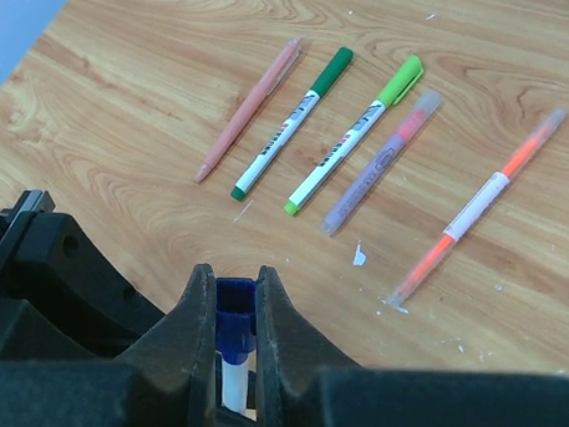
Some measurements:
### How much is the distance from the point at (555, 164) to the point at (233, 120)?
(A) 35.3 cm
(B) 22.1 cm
(B) 22.1 cm

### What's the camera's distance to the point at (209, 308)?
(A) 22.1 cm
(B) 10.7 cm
(B) 10.7 cm

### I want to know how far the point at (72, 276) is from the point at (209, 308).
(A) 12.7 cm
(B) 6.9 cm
(B) 6.9 cm

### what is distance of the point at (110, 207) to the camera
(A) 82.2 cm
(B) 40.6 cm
(B) 40.6 cm

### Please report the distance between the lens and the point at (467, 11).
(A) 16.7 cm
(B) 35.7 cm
(B) 35.7 cm

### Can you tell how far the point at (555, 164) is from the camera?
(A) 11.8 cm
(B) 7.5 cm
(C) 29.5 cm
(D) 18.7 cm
(C) 29.5 cm

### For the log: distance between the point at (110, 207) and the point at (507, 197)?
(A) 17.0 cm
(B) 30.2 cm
(B) 30.2 cm

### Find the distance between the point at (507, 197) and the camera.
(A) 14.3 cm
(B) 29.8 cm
(B) 29.8 cm

